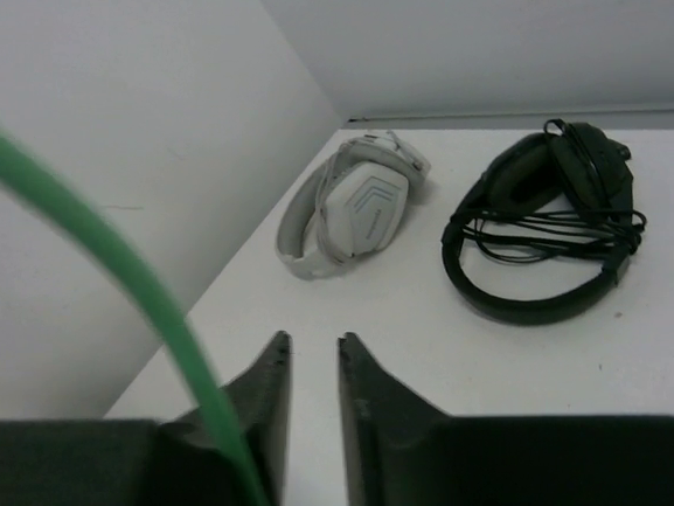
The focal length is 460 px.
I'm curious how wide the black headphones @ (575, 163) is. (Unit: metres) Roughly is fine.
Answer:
0.16 m
